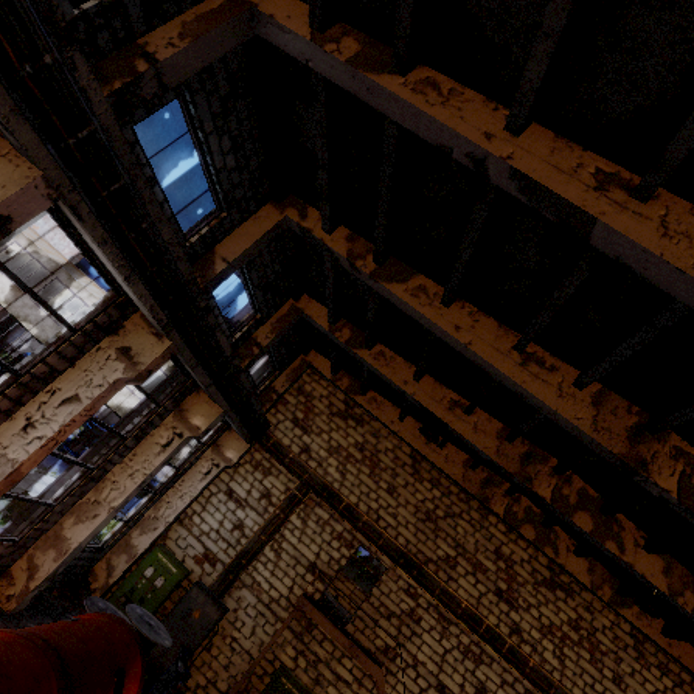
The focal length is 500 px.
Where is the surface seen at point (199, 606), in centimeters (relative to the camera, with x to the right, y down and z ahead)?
(-442, 785, 1572)

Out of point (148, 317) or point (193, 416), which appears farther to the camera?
point (193, 416)

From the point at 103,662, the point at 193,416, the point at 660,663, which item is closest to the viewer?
the point at 103,662

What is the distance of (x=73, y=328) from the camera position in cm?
897

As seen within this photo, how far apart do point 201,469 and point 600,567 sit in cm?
1375

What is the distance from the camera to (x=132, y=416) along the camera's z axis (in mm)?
14925

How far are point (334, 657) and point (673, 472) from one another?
11777 mm

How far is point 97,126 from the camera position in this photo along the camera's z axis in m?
5.74

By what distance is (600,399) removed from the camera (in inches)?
364

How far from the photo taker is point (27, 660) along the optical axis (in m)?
6.93

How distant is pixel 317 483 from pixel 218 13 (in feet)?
46.8

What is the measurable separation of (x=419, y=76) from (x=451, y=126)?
36.8 inches

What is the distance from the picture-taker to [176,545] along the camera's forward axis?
55.4 feet

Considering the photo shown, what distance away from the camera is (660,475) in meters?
8.69

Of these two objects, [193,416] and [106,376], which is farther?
[193,416]

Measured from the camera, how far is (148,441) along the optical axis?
1350 centimetres

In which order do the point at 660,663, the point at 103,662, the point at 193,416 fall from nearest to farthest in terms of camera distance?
1. the point at 103,662
2. the point at 193,416
3. the point at 660,663

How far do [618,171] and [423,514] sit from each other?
14.0 m

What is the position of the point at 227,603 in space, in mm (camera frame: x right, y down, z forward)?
(-3697, 8035, 16211)

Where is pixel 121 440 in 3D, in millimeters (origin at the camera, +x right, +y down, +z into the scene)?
(-5524, 2284, 12828)

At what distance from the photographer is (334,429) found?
60.4 ft

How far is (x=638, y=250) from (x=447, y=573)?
1403 centimetres

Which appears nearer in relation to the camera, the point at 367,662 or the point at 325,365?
the point at 367,662
